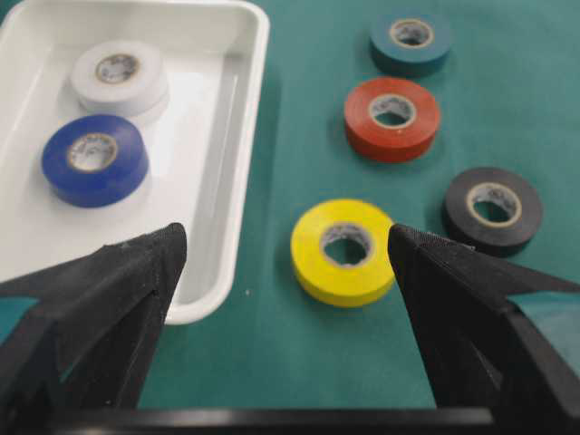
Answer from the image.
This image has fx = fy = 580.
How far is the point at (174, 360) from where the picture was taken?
Approx. 36.8 cm.

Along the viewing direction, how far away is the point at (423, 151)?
Approx. 45.5 cm.

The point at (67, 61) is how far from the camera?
Approx. 52.0 cm.

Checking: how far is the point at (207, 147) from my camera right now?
Approx. 46.3 cm.

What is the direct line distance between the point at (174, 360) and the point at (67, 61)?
Approx. 30.4 cm.

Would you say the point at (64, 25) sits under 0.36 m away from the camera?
No.

